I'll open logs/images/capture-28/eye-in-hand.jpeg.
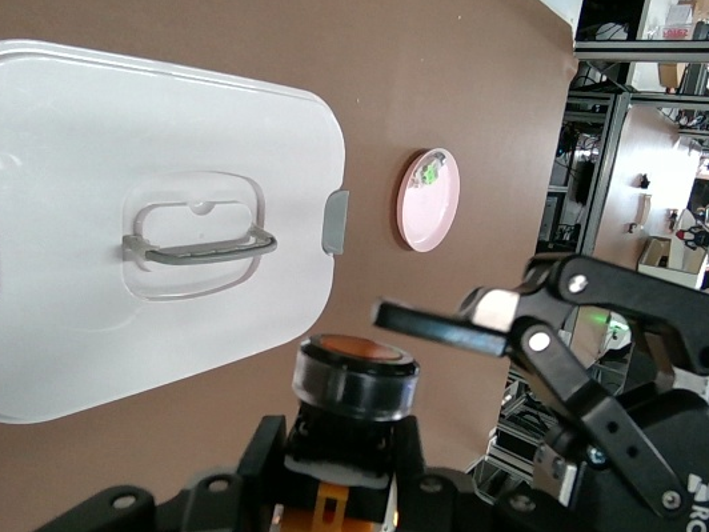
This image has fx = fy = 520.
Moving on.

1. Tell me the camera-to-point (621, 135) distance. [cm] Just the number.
186.9
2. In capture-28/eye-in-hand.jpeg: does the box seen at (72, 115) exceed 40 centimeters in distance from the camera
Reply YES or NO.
NO
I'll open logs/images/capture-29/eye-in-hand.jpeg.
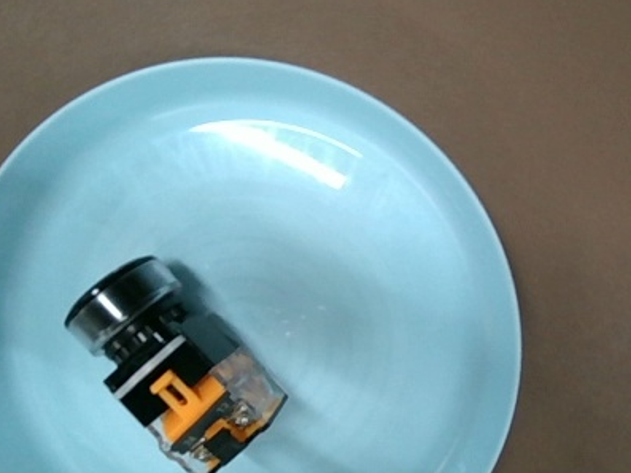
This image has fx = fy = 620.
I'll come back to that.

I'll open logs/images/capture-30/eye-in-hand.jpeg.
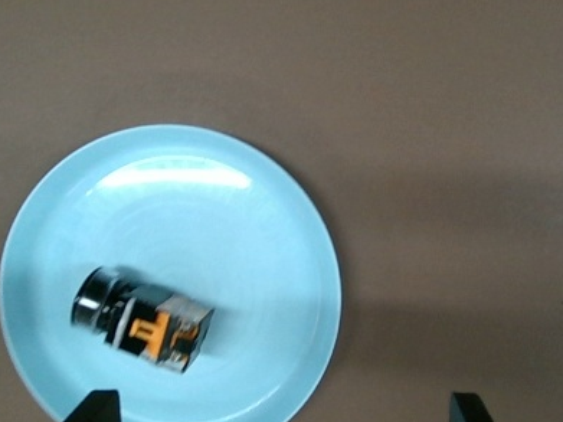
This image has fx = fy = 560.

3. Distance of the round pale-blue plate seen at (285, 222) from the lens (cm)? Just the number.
30.8
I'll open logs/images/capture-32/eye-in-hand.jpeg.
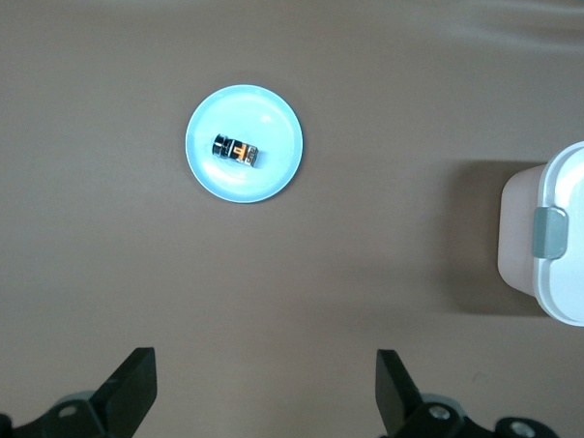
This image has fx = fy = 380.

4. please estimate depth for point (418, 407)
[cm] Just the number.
11.0
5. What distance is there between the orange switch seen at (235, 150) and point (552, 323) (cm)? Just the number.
60.1
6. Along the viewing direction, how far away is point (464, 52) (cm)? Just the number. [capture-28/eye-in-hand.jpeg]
90.1
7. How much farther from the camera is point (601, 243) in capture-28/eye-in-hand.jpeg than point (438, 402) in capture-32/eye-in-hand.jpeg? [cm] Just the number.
193.9
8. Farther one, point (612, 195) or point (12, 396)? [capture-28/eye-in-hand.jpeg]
point (612, 195)
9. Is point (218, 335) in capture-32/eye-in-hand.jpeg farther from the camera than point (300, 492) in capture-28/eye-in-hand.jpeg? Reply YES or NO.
YES
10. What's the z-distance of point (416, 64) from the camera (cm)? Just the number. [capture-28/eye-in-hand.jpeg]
80.3
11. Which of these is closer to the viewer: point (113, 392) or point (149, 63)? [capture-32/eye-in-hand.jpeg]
point (113, 392)
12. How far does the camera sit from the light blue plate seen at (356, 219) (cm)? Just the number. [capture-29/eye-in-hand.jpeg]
20.8
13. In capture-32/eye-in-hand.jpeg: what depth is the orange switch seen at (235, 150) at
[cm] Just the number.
57.6
